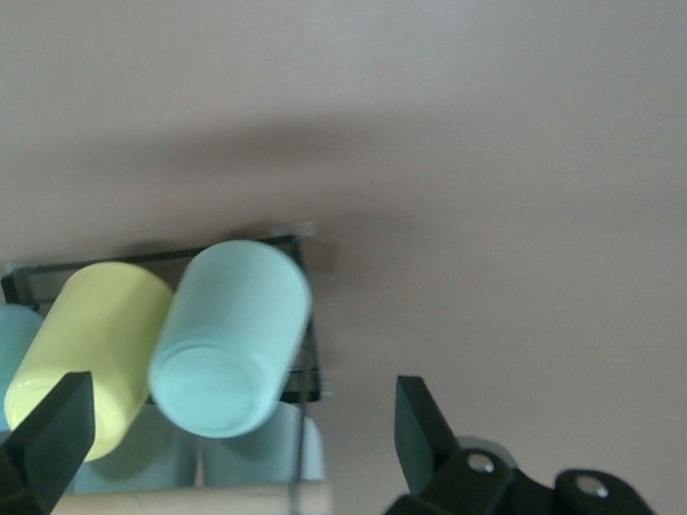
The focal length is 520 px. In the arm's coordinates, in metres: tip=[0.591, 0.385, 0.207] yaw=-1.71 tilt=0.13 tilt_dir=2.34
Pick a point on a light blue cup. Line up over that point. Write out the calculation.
Light blue cup: at (243, 300)
Going straight down, the gripper lands at: (277, 267)
Offset right in the image ≈ -0.014 m
Offset up in the image ≈ -0.006 m
Image right, in the arm's axes = (cos(yaw), sin(yaw)) = (cos(-1.71), sin(-1.71)) = (-0.139, -0.990)
Image up, in the arm's axes = (-sin(yaw), cos(yaw)) = (0.990, -0.139)
Move = offset right · image right + offset up · image up = -0.014 · (-0.139, -0.990) + (-0.006) · (0.990, -0.139) = (-0.004, 0.015) m
Goal = tip + move = (0.591, 0.385) + (-0.004, 0.015) = (0.587, 0.400) m
Length of the move = √((-0.004)² + 0.015²) = 0.016 m
Lined up to begin with (within 0.02 m)? 0.016 < 0.02, so yes
